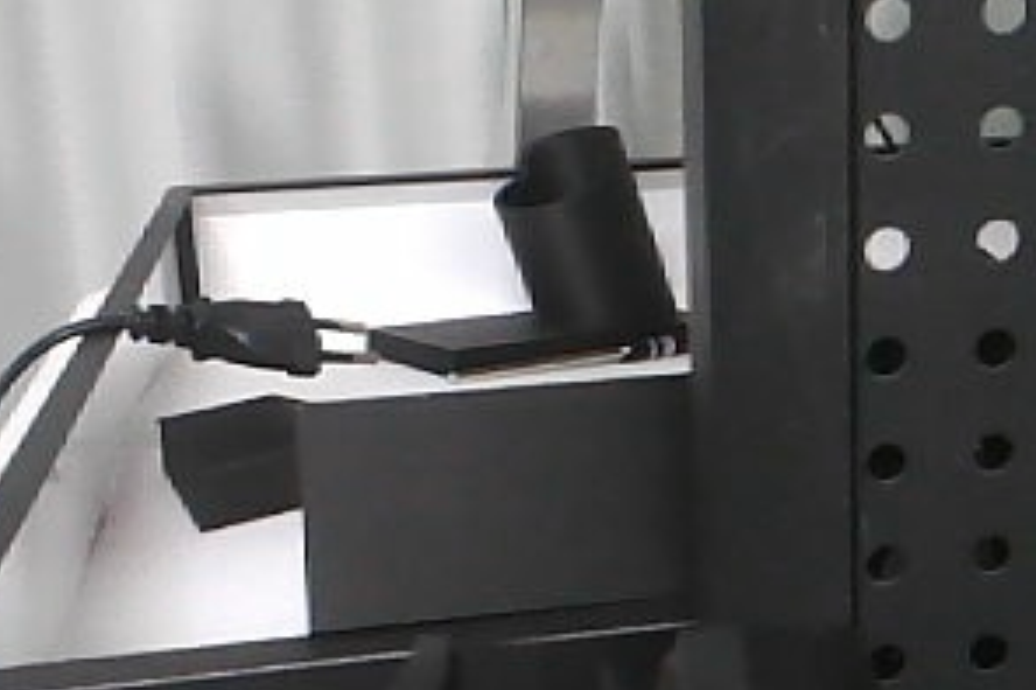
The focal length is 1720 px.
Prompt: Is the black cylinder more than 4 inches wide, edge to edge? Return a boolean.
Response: False

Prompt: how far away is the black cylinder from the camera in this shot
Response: 22.5 inches.

